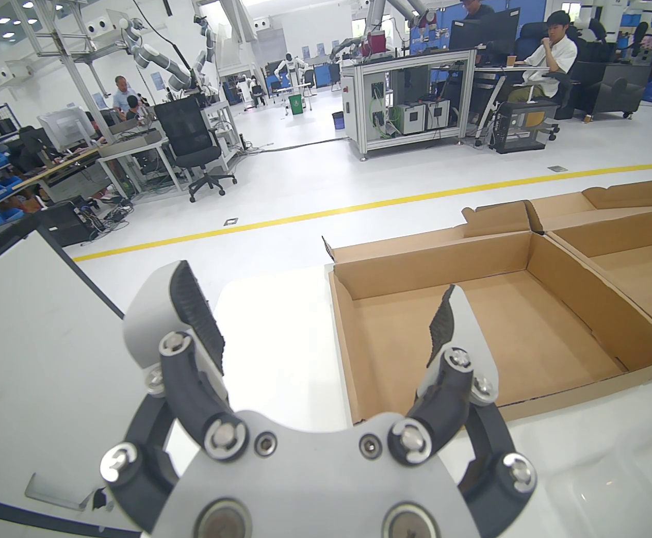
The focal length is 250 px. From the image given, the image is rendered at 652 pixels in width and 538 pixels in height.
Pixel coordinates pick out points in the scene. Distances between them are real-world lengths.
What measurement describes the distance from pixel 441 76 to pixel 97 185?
4.763 meters

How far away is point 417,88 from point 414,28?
605 mm

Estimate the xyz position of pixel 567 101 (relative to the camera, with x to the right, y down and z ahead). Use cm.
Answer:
(302.1, -209.4, 287.6)

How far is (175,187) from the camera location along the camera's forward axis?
3.303 metres

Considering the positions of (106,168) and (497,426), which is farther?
(106,168)

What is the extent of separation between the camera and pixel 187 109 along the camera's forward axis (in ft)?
8.403

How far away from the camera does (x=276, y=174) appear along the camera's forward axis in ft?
9.781

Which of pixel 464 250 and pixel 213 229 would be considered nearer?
pixel 464 250

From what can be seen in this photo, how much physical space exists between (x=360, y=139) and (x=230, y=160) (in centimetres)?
198.1

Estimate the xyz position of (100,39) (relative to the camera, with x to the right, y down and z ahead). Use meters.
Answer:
(-2.937, -3.006, 2.783)

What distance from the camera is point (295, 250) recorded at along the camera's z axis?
5.765ft

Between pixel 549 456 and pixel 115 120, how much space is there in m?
5.187

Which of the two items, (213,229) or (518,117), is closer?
(213,229)

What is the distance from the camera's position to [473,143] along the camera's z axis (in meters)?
2.886

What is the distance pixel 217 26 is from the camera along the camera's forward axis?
10.850 ft

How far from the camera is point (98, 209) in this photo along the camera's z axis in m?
3.002

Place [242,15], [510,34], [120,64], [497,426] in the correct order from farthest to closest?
[242,15] > [120,64] > [510,34] > [497,426]

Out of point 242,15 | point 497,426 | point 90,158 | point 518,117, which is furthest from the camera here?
point 242,15

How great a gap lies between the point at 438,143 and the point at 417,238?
9.728ft

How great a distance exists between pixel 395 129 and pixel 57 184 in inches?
153.86

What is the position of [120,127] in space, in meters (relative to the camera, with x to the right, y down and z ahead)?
(-2.827, -1.957, 3.142)

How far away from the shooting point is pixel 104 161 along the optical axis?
2875 millimetres

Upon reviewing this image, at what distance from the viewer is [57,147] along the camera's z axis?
8.625ft
